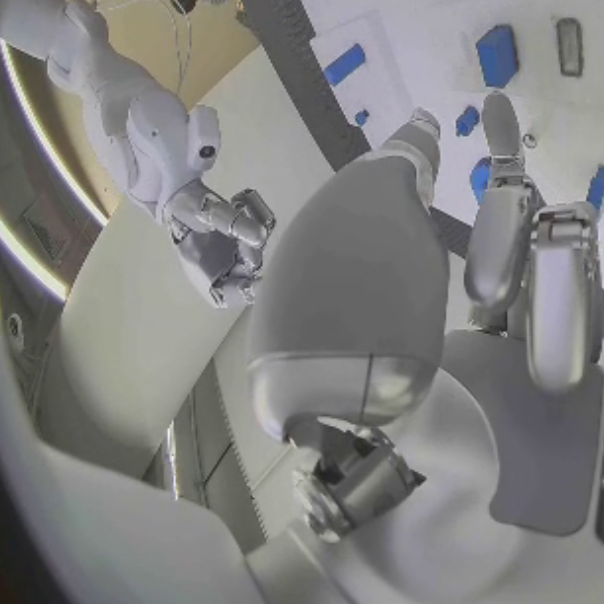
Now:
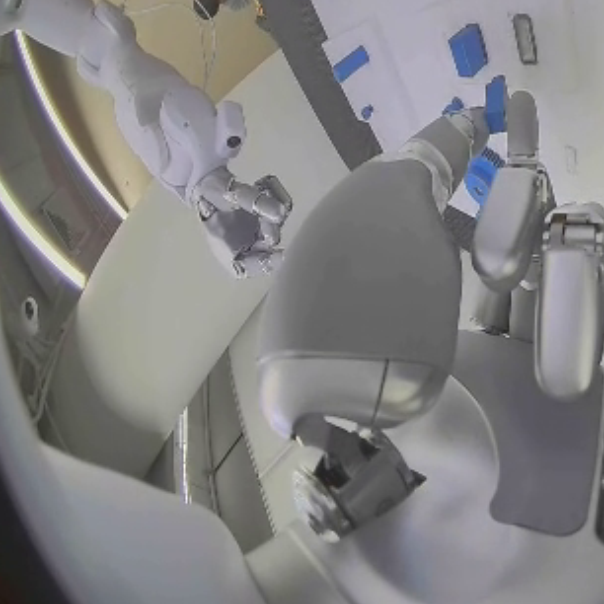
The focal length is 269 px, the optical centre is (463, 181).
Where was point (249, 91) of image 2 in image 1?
[227, 93]
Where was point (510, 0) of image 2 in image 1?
[555, 2]
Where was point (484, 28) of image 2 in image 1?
[518, 31]
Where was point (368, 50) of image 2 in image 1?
[365, 49]
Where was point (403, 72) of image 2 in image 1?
[407, 75]
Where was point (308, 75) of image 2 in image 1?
[293, 76]
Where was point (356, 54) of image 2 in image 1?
[351, 53]
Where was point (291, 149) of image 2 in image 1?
[273, 150]
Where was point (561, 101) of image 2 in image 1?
[602, 118]
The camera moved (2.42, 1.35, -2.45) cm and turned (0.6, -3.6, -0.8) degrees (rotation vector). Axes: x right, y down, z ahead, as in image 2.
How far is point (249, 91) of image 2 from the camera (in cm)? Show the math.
Match in image 1: (227, 93)
Lens distortion: too large to triangulate
Depth: about 102.5 cm
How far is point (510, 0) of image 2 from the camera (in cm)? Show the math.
Match in image 1: (555, 2)
Lens distortion: too large to triangulate
Depth: about 13.0 cm
